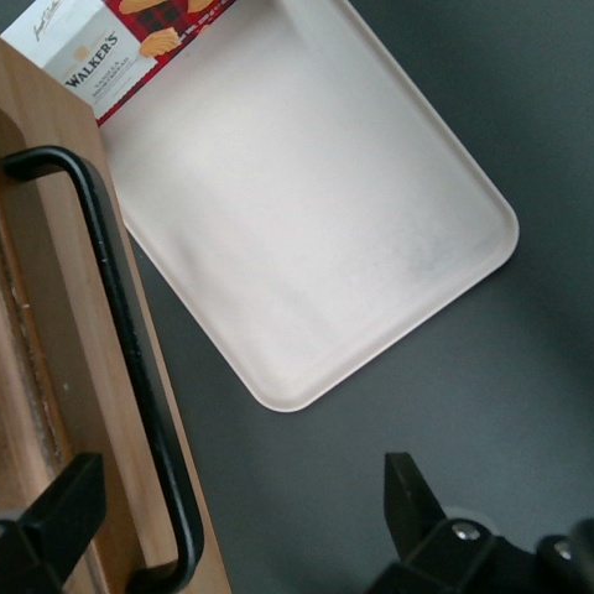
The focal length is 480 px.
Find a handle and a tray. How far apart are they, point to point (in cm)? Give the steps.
Handle: at (31, 163), depth ≈ 17.2 cm
Tray: at (297, 192), depth ≈ 41.6 cm
Offset in the image plane ≈ 11.9 cm
Depth offset = 41.6 − 17.2 = 24.4 cm
Distance = √(offset in the image plane² + depth offset²) = √(11.9² + 24.4²) = 27.1 cm
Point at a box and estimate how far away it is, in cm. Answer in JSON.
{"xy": [103, 46], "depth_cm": 35.7}
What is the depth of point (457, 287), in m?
0.40
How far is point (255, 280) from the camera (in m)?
0.43
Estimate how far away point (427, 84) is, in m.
0.39
